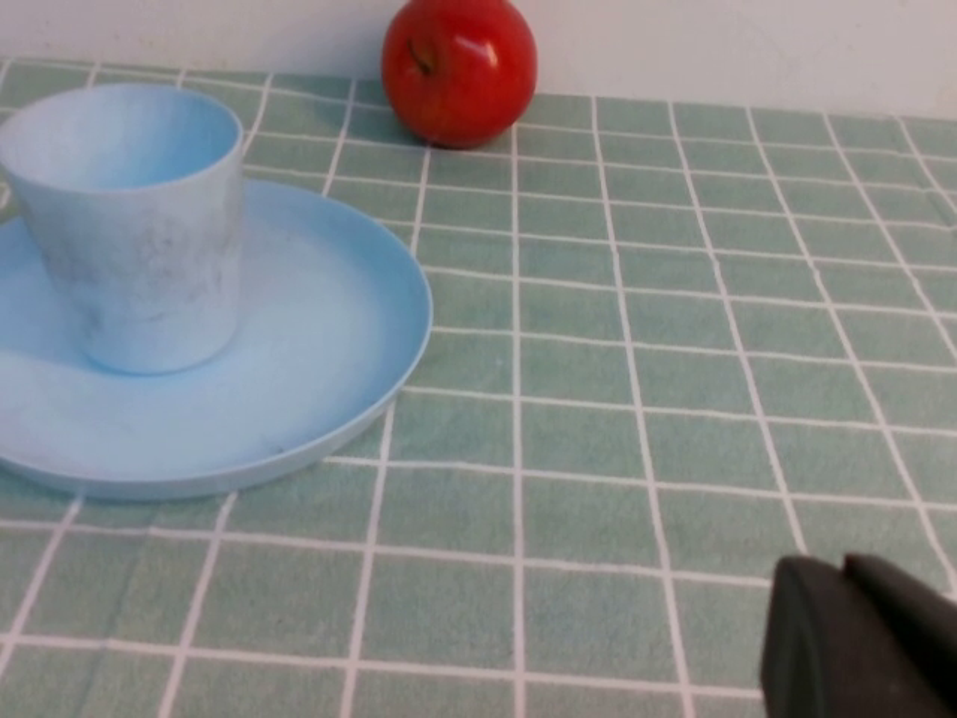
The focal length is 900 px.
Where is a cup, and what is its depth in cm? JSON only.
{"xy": [142, 225], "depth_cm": 29.4}
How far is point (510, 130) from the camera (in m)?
0.534
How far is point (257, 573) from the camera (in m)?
0.299
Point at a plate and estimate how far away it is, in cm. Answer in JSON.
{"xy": [316, 344], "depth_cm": 37.4}
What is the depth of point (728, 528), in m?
0.328
